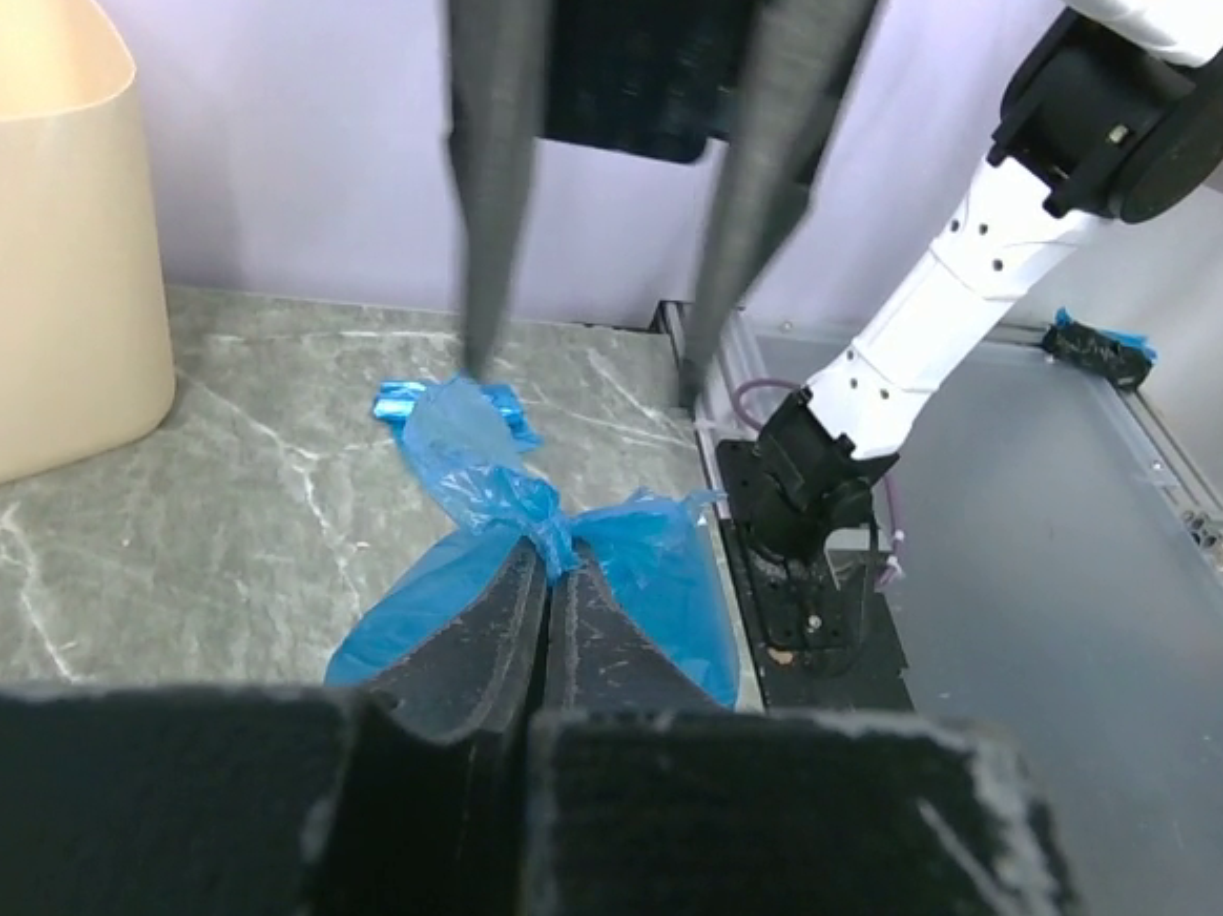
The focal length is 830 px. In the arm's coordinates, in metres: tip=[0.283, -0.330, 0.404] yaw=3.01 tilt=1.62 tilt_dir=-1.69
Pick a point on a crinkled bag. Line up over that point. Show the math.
Crinkled bag: pixel (484, 505)
Spot straight below the gripper: below the picture
Error right in the picture ≈ -0.014 m
Error up in the picture ≈ 0.013 m
Picture right, in the arm's axes = (cos(yaw), sin(yaw)) = (cos(3.01), sin(3.01)) = (-0.991, 0.131)
Picture up, in the arm's axes = (-sin(yaw), cos(yaw)) = (-0.131, -0.991)
Move = error right × picture right + error up × picture up = -0.014 × (-0.991, 0.131) + 0.013 × (-0.131, -0.991) = (0.012, -0.015) m
Target = tip + move = (0.283, -0.330) + (0.012, -0.015) = (0.295, -0.345) m
Distance to move = √(0.012² + (-0.015)²) = 0.019 m
Already lined up (within 0.02 m)? 0.019 < 0.02, so yes
